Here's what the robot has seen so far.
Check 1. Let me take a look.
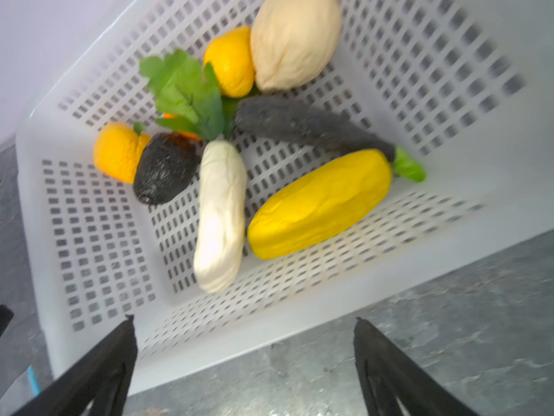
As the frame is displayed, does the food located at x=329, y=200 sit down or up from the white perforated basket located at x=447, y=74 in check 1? down
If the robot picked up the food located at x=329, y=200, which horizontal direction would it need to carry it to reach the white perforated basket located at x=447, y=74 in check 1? right
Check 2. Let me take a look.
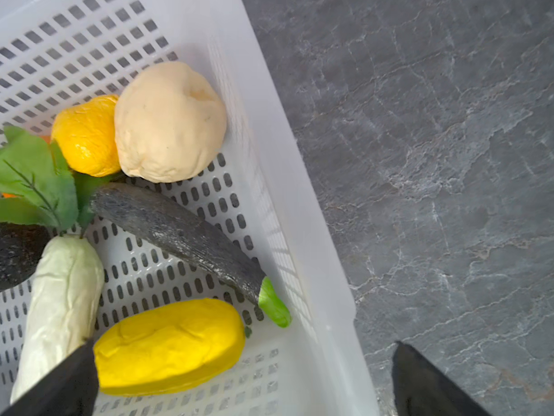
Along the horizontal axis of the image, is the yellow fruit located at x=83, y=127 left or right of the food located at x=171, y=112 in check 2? left
